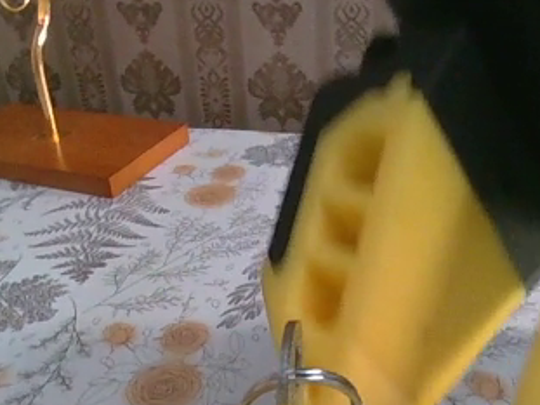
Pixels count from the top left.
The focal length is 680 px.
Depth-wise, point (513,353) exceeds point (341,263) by 237 mm.
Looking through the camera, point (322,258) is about 114 mm away.
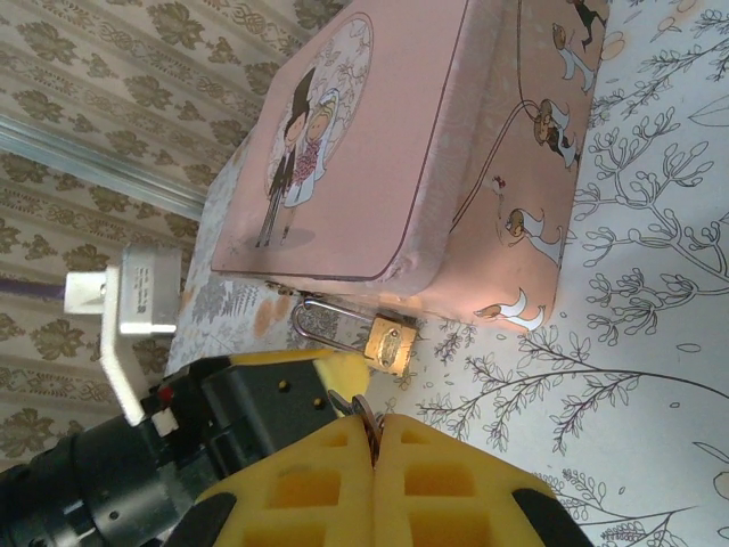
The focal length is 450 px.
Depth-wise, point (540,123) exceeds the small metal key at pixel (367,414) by 94 mm.
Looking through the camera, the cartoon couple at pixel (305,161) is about 243 mm away.
